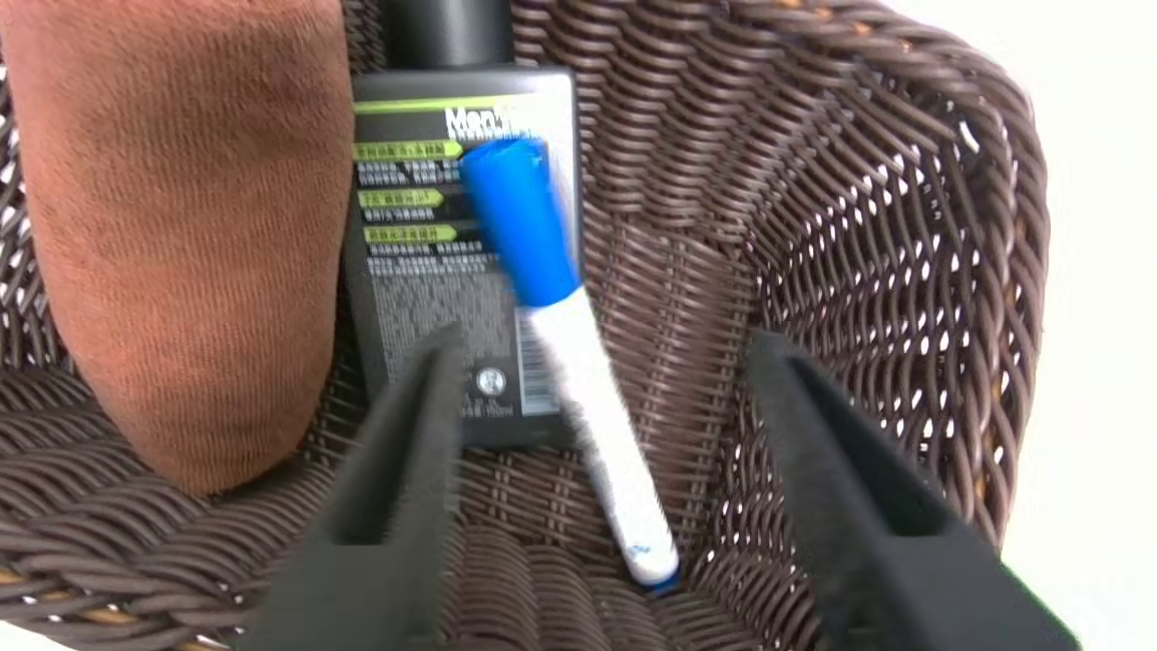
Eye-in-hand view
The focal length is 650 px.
### Which direction, right or left, would you tug the brown towel at pixel (182, 93) to get it nearer the middle of the image?
right

### With the gripper at the image centre, which of its sides is less likely to bump the brown towel at pixel (182, 93), left or right?
right

